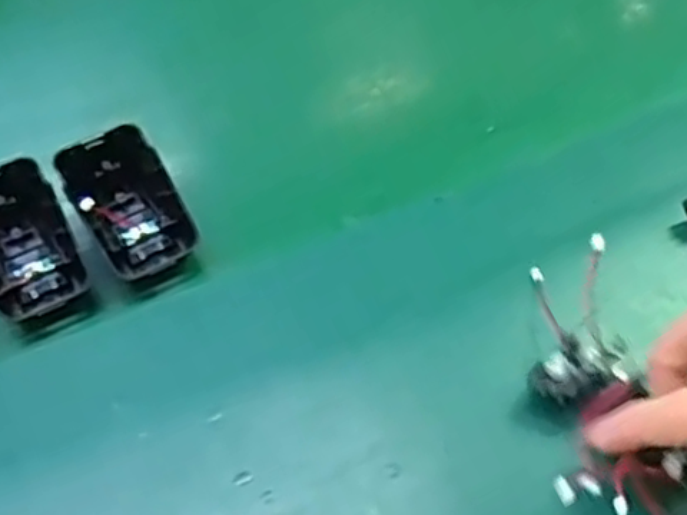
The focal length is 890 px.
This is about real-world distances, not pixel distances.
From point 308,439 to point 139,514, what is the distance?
0.229 ft

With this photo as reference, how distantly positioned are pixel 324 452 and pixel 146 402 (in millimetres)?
78

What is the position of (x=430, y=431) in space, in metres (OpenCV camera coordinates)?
(0.035, 0.070, 0.358)

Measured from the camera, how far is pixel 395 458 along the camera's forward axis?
352 millimetres

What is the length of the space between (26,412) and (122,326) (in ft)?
0.17

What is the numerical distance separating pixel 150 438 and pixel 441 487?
0.12 meters

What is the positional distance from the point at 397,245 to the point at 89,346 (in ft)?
0.50

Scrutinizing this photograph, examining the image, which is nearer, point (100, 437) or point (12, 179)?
point (100, 437)

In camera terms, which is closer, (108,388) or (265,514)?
(265,514)

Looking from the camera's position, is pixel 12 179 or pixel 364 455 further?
pixel 12 179

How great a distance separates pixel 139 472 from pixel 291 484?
0.06 meters

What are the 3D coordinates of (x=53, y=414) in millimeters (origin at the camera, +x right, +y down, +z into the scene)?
(-120, 65, 372)

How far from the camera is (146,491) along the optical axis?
0.35 meters

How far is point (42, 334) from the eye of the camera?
40.0 cm

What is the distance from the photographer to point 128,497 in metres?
0.34

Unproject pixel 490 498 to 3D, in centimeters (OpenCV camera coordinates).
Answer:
(5.7, 9.3, 34.2)

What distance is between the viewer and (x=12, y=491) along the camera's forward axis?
0.35 m

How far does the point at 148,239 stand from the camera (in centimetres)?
41.6

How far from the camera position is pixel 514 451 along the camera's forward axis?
1.151ft

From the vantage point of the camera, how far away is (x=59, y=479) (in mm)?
352

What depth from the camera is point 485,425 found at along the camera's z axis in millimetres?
358
